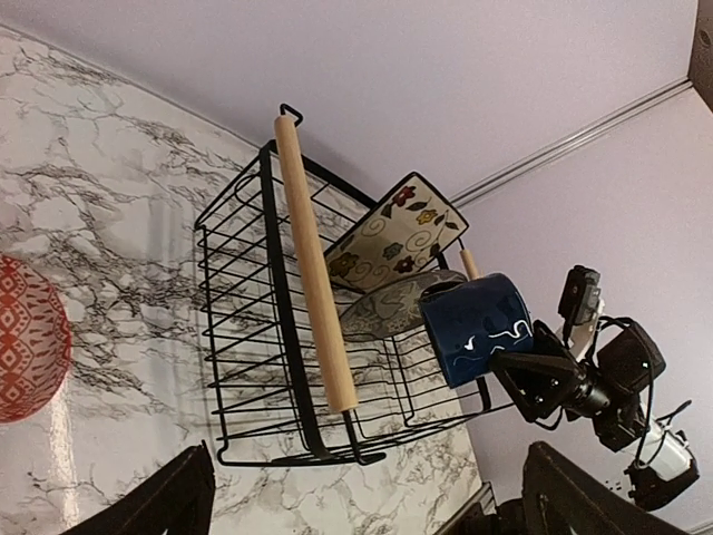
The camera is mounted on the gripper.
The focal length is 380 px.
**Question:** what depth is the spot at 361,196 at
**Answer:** 0.487 m

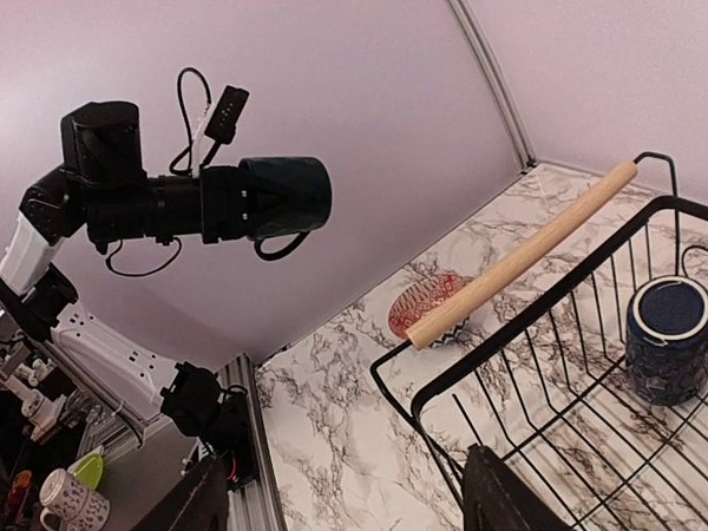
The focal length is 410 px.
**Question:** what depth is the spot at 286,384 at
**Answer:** 0.641 m

